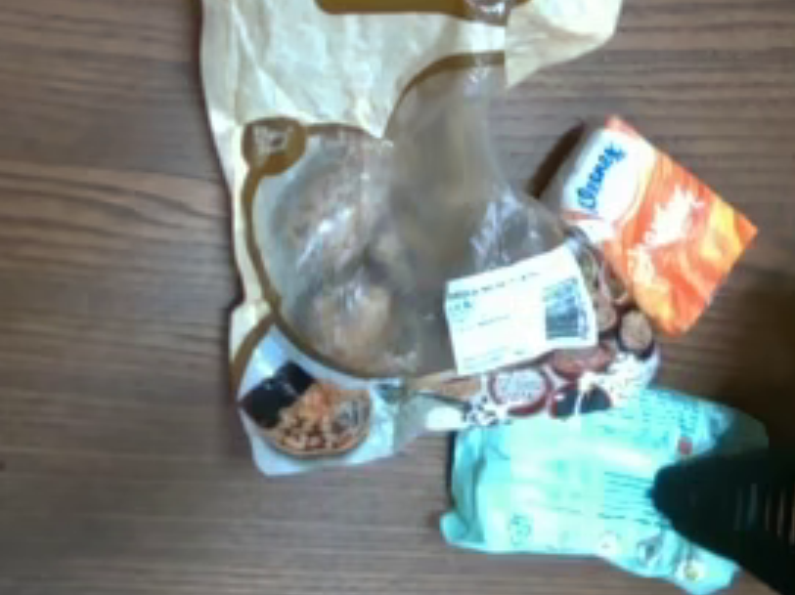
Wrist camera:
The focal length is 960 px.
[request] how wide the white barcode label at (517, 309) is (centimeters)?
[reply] 3.2 centimeters
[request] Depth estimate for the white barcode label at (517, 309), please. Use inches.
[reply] 12.1 inches
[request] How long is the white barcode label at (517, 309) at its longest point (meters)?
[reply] 0.047 meters
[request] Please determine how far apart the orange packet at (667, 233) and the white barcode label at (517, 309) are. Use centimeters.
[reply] 7.7 centimeters
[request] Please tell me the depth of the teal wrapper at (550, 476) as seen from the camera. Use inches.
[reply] 13.5 inches
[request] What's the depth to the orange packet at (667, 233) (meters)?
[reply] 0.350 meters
